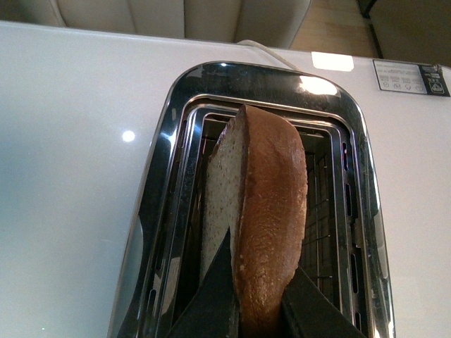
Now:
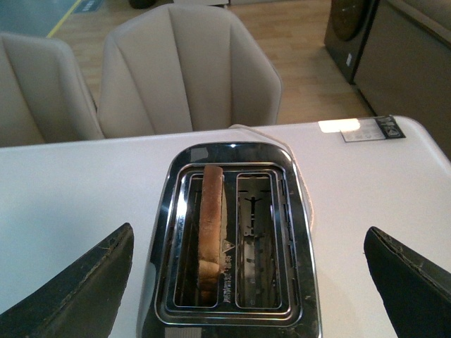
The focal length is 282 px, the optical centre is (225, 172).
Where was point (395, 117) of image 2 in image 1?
[443, 69]
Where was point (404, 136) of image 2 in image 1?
[448, 95]
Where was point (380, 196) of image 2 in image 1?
[407, 165]
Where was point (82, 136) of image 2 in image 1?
[32, 18]
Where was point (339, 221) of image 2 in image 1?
hidden
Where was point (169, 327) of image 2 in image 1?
out of view
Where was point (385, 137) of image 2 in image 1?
[427, 92]
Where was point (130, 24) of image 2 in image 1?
out of view
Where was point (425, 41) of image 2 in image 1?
out of view
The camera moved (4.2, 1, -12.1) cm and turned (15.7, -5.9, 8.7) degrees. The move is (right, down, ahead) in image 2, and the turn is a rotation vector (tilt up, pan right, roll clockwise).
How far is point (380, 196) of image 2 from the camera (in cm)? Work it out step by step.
In image 1: (407, 165)
Lens distortion: small
Without the rotation = (407, 165) rotated by (-15.7, 5.9, -8.7) degrees = (458, 213)
Shift in x = 458 - 380 = 78 px
Pixels from centre = 458 - 225 = 233 px
Depth = (focal length · move right - pixels from centre · move ahead) / shift = (282 · 4.2 - 233 · (-12.1)) / 78 = (1184.4 - (-2819.3)) / 78 = 4003.7 / 78 = 51.3 cm
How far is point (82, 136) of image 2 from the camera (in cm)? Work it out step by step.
In image 1: (32, 18)
Lens distortion: small
Without the rotation = (32, 18) rotated by (-15.7, 5.9, -8.7) degrees = (74, 136)
Shift in x = 74 - 82 = -8 px, too small to triangulate
Depth ≈ 69.2 cm
